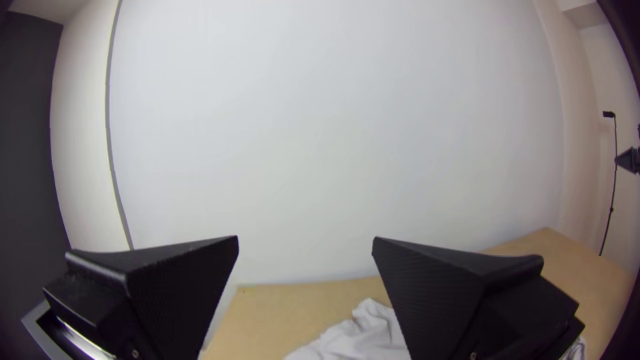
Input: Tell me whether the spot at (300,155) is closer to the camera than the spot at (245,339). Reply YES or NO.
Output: NO
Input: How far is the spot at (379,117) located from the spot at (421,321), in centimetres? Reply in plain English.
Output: Straight line: 52 cm.
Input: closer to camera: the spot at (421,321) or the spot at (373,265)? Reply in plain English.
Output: The spot at (421,321) is nearer.
